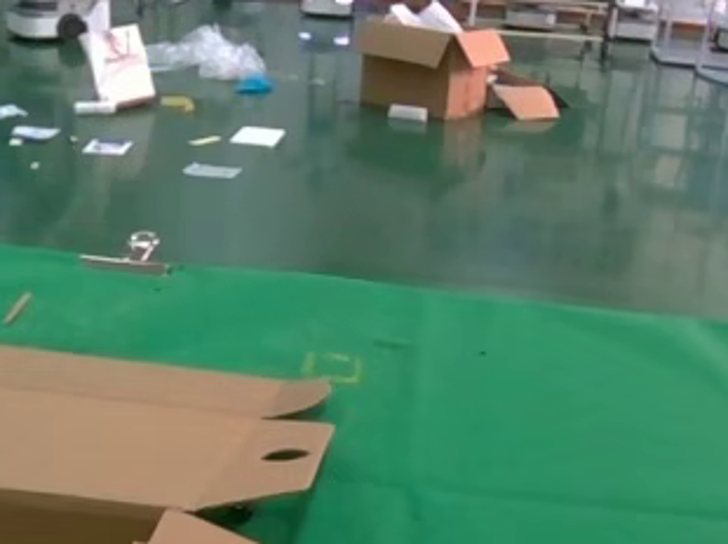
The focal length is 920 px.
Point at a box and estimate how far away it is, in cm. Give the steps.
Location: (423, 66)
Opposite edges: (362, 64), (486, 77)
Span in the image = √((486 − 362)² + (77 − 64)²) = 125 px
Physical span ≈ 54.7 cm
Depth = focal length × physical span / span in the image = 920 × 54.7 / 125 = 402.6 cm
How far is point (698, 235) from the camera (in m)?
3.054
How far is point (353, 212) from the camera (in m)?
3.029
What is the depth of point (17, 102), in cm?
375.6
